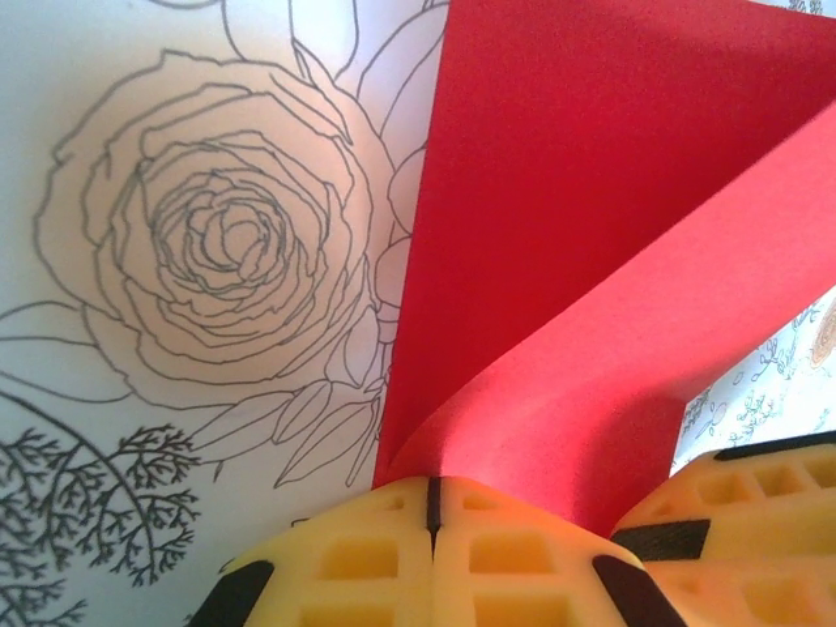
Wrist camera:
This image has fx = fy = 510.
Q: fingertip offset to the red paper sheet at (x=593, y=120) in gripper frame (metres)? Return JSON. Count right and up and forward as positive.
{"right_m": 0.019, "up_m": 0.066, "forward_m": -0.003}

